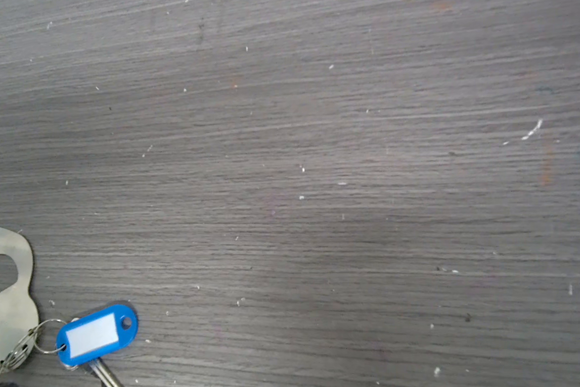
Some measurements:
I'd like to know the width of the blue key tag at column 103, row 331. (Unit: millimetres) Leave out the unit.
22

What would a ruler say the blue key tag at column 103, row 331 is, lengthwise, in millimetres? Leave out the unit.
48

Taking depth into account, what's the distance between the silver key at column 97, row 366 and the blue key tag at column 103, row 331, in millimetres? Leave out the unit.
19

